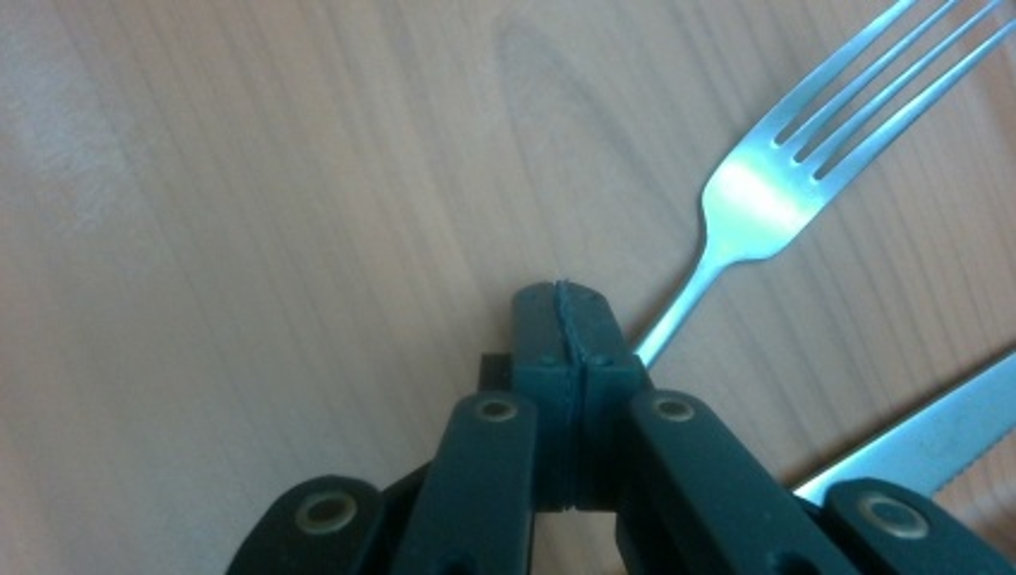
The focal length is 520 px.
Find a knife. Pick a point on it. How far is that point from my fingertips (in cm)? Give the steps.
Where the fingertips would meet: pixel (548, 317), depth ~ 11.2 cm
Knife: pixel (940, 439), depth ~ 11.6 cm
Ahead = object depth - fingertip depth = 11.6 - 11.2 = 0.4 cm
Right of the fingertips ~ 8.8 cm
Down from the fingertips ~ 2.8 cm
Straight-line distance = sqrt(ahead**2 + right**2 + down**2) = sqrt(0.4**2 + 8.8**2 + 2.8**2) = 9.2 cm
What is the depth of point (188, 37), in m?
0.10
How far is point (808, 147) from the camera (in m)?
0.12
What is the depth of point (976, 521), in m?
0.12
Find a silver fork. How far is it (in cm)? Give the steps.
Location: (770, 185)
Edge pixels: (762, 117), (834, 194)
Size in pixels = sqrt((834 - 762)**2 + (194 - 117)**2) = 105 px
True size ~ 2.4 cm
Depth = focal length * true size / size in pixels = 520 * 2.4 / 105 = 11.9 cm
